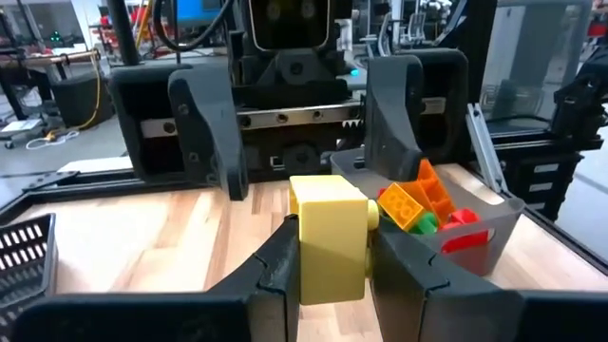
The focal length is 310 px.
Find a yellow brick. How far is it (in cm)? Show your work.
Position in the image: (330, 202)
Edge pixels: (300, 240), (366, 238)
Apparent span = sqrt((366 - 300)^2 + (240 - 238)^2) = 66 px
True span: about 1.9 cm
Depth = focal length * true span / apparent span = 310 * 1.9 / 66 = 8.9 cm
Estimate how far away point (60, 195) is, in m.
0.495
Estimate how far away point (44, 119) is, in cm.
376.8
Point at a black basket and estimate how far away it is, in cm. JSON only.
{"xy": [28, 246], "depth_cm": 35.8}
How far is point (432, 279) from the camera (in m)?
0.062
